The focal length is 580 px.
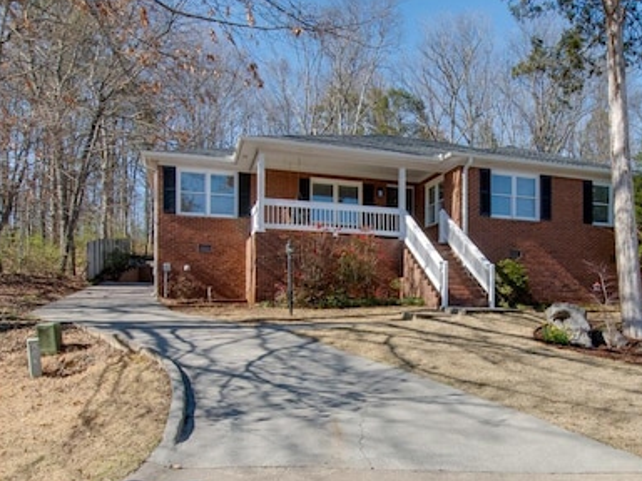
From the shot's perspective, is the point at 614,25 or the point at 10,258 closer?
the point at 614,25

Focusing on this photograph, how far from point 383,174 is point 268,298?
5864 mm

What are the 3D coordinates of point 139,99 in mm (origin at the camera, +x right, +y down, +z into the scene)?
(-4033, -3175, 13877)

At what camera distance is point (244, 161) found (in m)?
17.4

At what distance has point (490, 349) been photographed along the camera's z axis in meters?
9.40

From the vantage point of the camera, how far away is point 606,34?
12706 millimetres

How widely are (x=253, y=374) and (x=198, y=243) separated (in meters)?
10.5

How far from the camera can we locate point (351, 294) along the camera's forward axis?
1525cm

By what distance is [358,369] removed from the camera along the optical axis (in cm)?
806

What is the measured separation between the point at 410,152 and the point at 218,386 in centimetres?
1154

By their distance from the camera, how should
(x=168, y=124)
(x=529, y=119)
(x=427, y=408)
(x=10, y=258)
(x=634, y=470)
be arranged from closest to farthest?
(x=634, y=470), (x=427, y=408), (x=168, y=124), (x=10, y=258), (x=529, y=119)

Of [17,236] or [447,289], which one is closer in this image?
[447,289]

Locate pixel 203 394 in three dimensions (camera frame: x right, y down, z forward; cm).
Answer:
(-133, 179, 678)

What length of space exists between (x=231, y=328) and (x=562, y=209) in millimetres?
11099

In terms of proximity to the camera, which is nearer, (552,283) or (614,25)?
(614,25)

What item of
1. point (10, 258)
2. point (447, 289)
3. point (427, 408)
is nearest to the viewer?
point (427, 408)

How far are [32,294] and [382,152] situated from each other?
1055cm

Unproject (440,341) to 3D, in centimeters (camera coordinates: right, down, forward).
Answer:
(211, 179, 992)

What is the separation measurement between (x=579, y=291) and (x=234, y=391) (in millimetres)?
13126

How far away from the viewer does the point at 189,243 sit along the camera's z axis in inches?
694

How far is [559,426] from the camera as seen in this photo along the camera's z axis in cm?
563

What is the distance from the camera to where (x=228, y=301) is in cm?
1734

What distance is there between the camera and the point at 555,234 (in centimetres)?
1684
